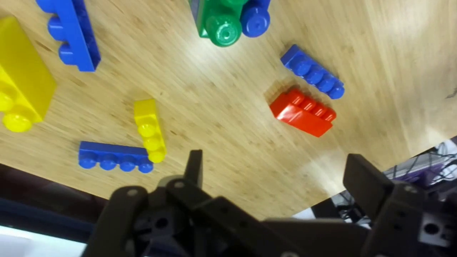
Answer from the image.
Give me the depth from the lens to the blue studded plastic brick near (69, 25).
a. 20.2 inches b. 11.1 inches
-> b. 11.1 inches
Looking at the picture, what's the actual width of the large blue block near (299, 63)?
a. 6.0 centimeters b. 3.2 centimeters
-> b. 3.2 centimeters
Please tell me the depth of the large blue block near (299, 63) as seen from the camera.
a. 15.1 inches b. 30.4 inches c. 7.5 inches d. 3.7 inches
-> a. 15.1 inches
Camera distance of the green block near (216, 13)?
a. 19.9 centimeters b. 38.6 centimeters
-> a. 19.9 centimeters
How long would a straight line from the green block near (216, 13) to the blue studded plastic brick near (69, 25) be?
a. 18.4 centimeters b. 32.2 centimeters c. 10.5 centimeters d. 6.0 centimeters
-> a. 18.4 centimeters
